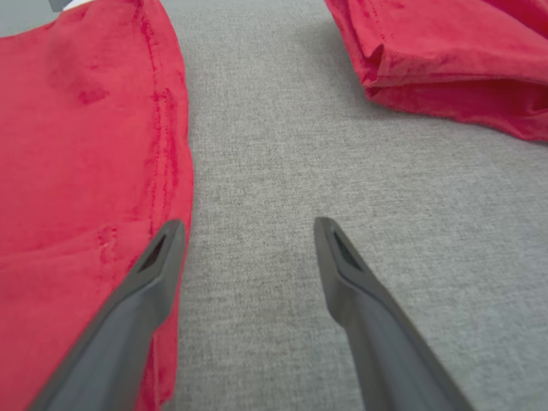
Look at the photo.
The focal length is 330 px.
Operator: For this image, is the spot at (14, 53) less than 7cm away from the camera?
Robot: No.
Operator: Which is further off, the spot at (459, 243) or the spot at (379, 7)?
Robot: The spot at (379, 7).
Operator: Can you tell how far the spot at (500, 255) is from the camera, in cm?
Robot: About 12.4cm.
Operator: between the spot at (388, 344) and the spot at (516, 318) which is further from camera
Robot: The spot at (516, 318).
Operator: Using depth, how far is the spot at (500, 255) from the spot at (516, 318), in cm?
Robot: About 2.3cm.
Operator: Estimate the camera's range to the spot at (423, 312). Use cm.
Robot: About 10.9cm.
